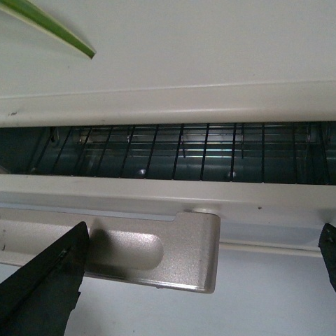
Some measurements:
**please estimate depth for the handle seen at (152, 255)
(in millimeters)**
~94 millimeters.

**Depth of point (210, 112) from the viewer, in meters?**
~0.094 meters.

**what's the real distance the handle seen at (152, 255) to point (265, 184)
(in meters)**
~0.046 meters.

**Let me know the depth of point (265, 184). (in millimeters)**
~94 millimeters.

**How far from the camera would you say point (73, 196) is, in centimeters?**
~11.2 centimeters.

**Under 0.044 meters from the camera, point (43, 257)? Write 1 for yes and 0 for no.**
0

